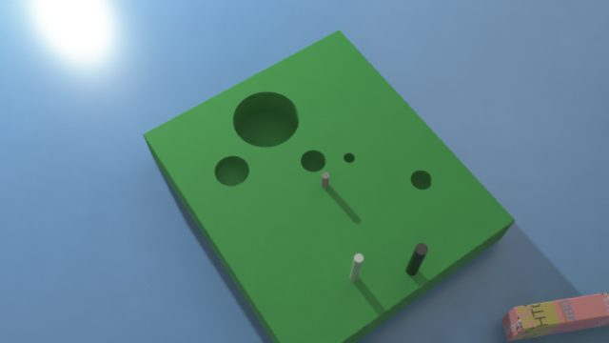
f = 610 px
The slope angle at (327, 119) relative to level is 0°.
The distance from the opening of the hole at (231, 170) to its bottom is 1 centimetre.
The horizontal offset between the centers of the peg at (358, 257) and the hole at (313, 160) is 10 centimetres.
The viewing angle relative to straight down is 28°.
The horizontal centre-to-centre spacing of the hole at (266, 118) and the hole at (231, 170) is 5 centimetres.
